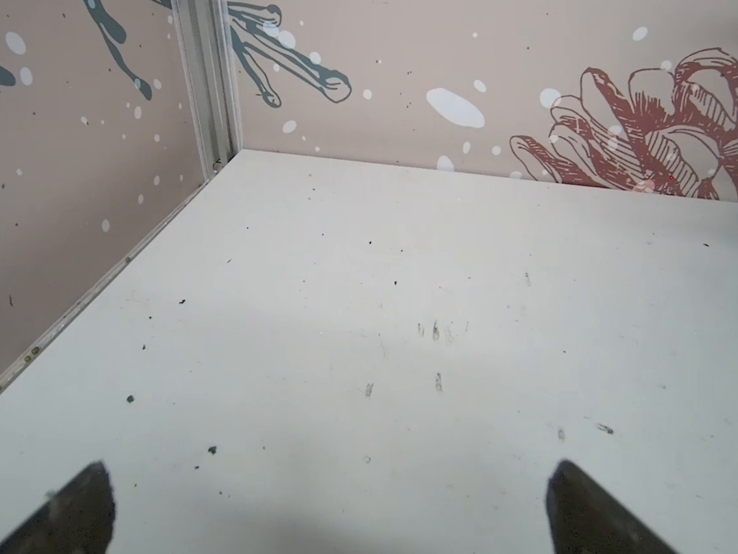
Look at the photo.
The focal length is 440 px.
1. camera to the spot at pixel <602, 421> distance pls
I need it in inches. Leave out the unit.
9.8
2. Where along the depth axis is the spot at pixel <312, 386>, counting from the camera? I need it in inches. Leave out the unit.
10.0
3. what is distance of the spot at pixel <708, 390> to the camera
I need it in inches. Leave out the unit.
10.5
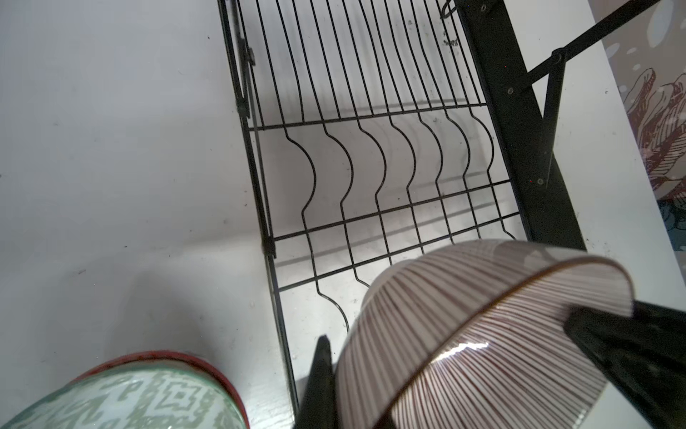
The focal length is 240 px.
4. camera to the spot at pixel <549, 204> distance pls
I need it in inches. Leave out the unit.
9.5
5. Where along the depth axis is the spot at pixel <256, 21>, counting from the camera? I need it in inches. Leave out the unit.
9.4
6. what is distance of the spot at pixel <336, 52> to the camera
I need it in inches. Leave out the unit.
9.7
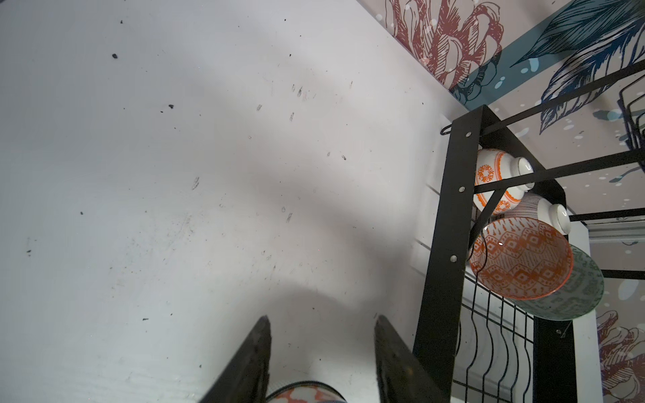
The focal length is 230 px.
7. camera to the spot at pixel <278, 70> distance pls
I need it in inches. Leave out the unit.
11.3
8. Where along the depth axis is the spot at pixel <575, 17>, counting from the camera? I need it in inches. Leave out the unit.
13.6
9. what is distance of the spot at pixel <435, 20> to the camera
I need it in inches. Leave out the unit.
15.9
